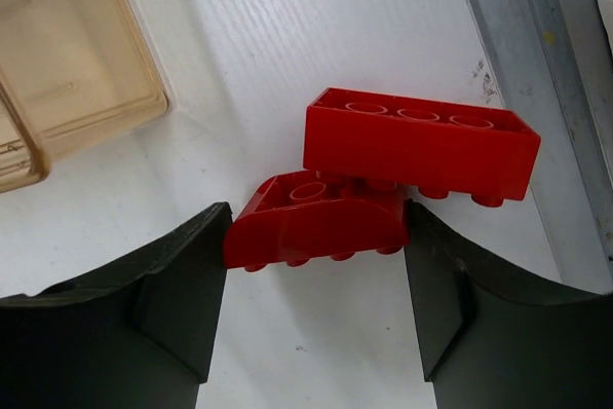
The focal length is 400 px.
Query: If I put my fingers on the right side of the curved red lego at [313, 224], from the camera's view, are they between the curved red lego at [313, 224] and the metal rail at [534, 70]?
(A) no
(B) yes
Result: B
Query: To push the curved red lego at [313, 224] away from the metal rail at [534, 70], should I put my hand on the left or right side of the curved red lego at [313, 224], as seen from the camera?
(A) right
(B) left
Result: A
Query: To put the amber container at [72, 70] dead centre, is aiming the camera a bit more to the right the correct fix?
(A) no
(B) yes
Result: A
